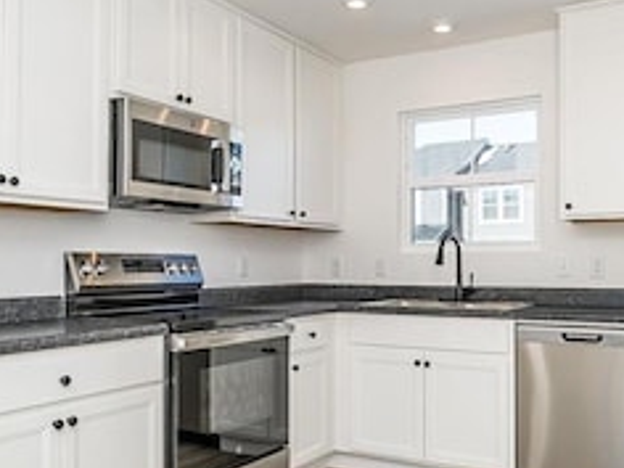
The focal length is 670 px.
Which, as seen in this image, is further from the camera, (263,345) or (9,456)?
(263,345)

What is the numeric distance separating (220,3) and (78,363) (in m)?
1.98

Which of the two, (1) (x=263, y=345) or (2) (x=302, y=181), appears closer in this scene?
(1) (x=263, y=345)

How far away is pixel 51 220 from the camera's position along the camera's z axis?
290 cm

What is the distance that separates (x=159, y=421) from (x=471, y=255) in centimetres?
221

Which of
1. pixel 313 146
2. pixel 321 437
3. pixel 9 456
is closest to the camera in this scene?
pixel 9 456

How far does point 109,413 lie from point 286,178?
1.91 metres

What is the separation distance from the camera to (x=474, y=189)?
410cm

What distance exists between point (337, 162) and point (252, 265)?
36.7 inches

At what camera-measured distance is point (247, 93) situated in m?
3.64

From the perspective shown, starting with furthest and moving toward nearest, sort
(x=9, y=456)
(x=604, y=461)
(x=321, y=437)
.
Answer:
1. (x=321, y=437)
2. (x=604, y=461)
3. (x=9, y=456)

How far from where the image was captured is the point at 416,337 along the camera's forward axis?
11.3 feet

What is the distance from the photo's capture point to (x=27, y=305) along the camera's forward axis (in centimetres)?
276

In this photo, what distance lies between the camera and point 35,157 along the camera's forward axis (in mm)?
2536

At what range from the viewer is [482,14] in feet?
11.8

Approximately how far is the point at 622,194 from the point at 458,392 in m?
1.28

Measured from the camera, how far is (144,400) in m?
2.52

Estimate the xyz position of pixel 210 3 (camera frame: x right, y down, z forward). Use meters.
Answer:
(-0.48, -1.12, 3.37)

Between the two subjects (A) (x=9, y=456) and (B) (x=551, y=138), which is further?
(B) (x=551, y=138)

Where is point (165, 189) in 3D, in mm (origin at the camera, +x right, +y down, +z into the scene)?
(-629, -188, 2984)

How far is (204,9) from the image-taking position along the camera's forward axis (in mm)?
3337

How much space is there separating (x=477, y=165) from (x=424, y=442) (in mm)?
1724

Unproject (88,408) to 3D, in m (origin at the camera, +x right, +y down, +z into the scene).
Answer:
(-0.75, 0.60, 2.31)
